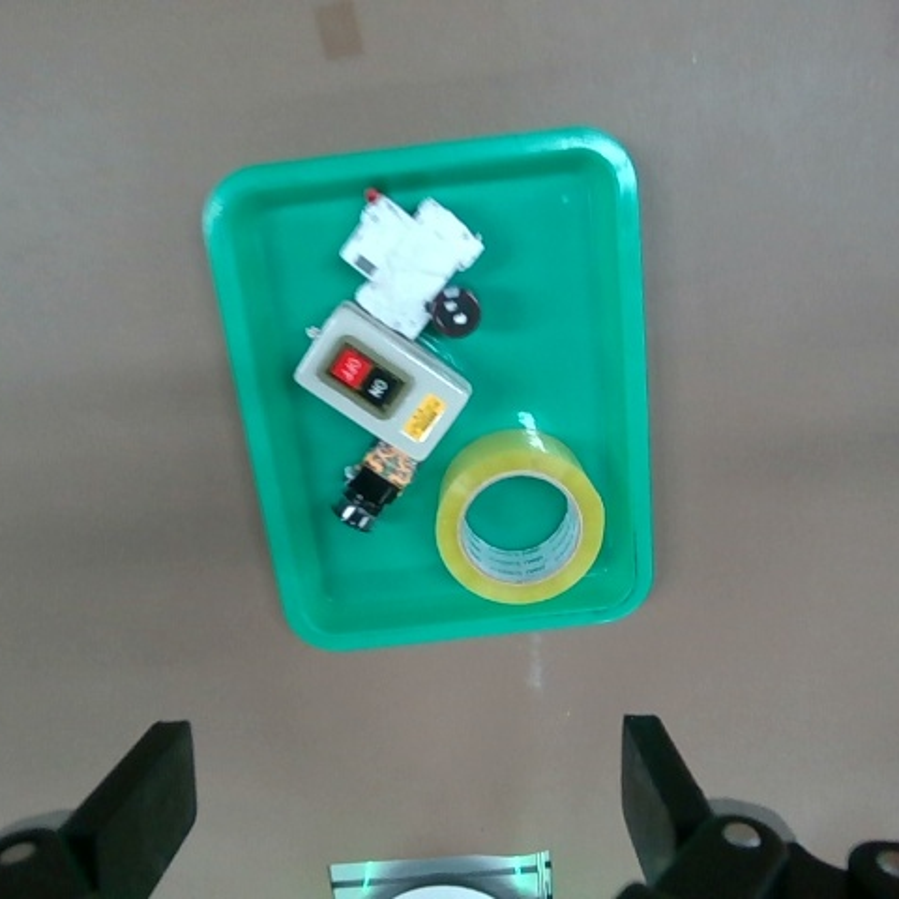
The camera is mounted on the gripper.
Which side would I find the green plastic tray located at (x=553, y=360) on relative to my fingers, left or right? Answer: Right
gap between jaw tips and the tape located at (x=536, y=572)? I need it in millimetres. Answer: 341 mm
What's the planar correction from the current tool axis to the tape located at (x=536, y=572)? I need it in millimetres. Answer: Right 64 mm, down 46 mm
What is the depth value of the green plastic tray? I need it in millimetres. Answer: 491 mm
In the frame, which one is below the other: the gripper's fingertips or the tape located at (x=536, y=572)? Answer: The gripper's fingertips
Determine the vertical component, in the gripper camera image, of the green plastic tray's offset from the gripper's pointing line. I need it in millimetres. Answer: Up 99 mm
